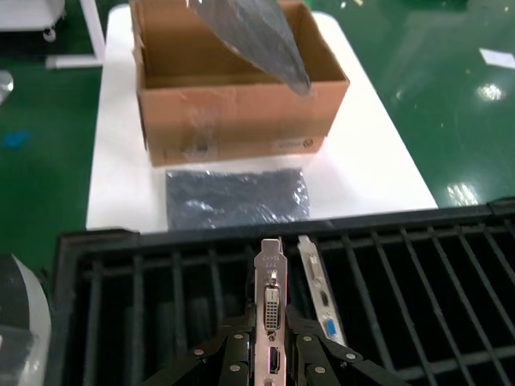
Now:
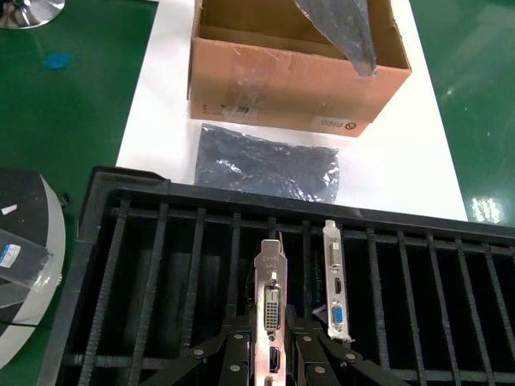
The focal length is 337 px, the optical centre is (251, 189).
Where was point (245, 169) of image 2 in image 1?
[216, 205]
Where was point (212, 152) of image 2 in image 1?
[180, 196]
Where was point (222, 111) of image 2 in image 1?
[183, 154]
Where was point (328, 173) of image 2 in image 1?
[296, 192]
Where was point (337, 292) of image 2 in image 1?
[325, 305]
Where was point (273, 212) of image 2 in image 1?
[247, 240]
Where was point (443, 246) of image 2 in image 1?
[417, 237]
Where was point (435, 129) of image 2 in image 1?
[388, 130]
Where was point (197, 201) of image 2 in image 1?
[169, 246]
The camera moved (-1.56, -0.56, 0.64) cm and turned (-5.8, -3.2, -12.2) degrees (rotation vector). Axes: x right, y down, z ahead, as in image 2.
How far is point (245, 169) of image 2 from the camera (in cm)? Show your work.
Same point in image 1: (216, 205)
Lens distortion: small
With the camera's turn undone = (216, 205) rotated by (5.8, 3.2, 12.2) degrees = (236, 165)
Shift in x = 236 - 245 = -9 px, too small to triangulate
Depth: about 52.8 cm
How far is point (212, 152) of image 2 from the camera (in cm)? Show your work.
Same point in image 1: (180, 196)
Lens distortion: small
With the camera's turn undone = (180, 196) rotated by (5.8, 3.2, 12.2) degrees = (203, 149)
Shift in x = 203 - 212 = -9 px, too small to triangulate
Depth: about 53.0 cm
